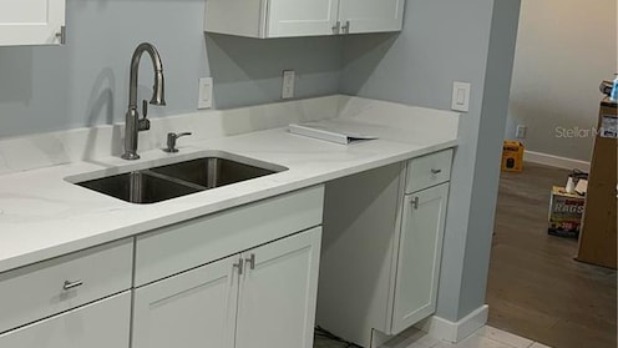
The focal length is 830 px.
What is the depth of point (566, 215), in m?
5.297
